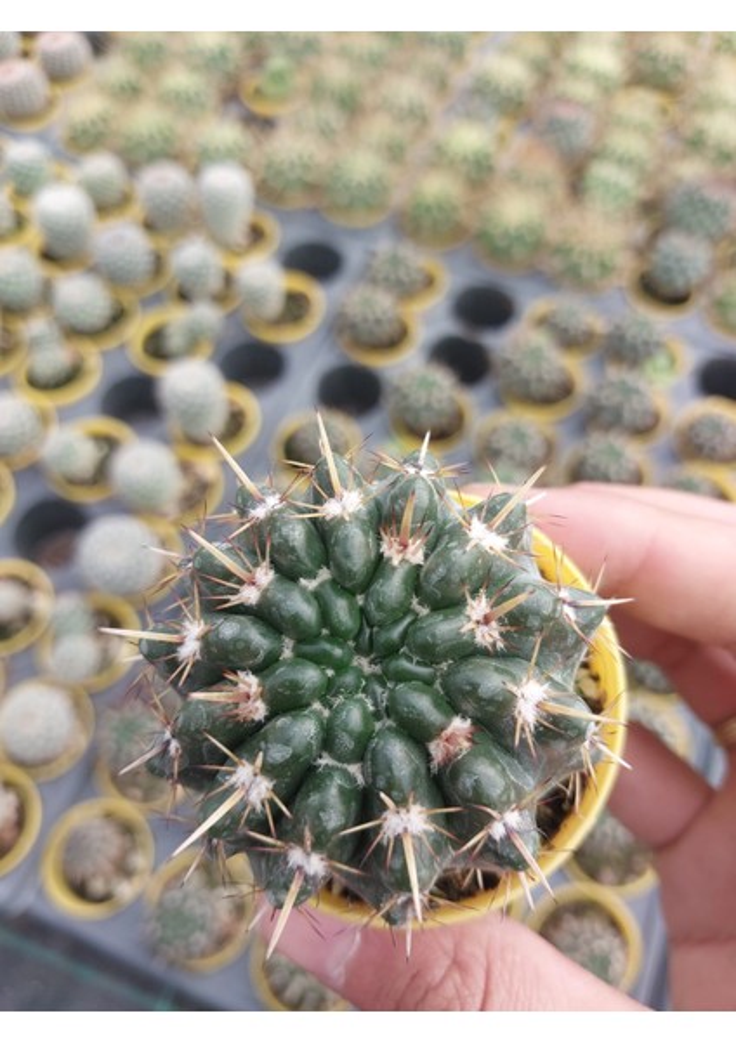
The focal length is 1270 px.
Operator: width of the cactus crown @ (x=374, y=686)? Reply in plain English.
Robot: For the cactus crown @ (x=374, y=686), the width is 6.3 cm.
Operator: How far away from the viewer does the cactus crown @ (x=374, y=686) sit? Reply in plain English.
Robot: From where the picture was taken, the cactus crown @ (x=374, y=686) is about 16.3 cm away.
